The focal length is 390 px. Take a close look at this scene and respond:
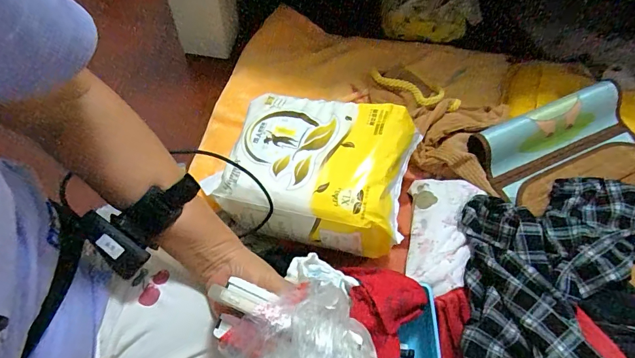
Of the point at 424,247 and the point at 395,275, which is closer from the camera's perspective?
the point at 395,275

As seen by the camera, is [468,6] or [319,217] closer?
[319,217]

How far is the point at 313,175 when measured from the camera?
568 millimetres

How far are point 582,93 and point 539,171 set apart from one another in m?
0.173

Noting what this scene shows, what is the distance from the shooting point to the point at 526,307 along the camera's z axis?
539mm

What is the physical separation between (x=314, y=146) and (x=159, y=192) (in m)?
0.278

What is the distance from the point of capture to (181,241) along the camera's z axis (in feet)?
1.230

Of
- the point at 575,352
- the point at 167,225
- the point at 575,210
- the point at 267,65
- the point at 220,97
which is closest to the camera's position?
the point at 167,225

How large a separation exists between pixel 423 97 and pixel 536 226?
12.70 inches

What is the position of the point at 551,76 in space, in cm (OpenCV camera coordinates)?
(51.9, -22.8, 86.9)

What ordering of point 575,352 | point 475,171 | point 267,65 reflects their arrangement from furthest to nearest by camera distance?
point 267,65, point 475,171, point 575,352

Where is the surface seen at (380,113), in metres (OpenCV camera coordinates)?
(0.101, -0.104, 0.619)

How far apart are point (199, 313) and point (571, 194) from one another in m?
0.627

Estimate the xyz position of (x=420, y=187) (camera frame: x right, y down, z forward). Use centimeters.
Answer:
(18.7, 1.5, 70.9)

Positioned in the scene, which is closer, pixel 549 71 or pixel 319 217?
pixel 319 217

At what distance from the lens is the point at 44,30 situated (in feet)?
0.781

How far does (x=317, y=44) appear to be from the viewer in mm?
951

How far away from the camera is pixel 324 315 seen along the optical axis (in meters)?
0.323

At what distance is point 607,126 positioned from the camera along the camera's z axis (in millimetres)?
759

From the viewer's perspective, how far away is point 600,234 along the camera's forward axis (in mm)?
589

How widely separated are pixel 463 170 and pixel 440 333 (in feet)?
1.029

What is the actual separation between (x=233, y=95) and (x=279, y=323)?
0.634 meters

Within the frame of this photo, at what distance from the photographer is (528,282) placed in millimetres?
554
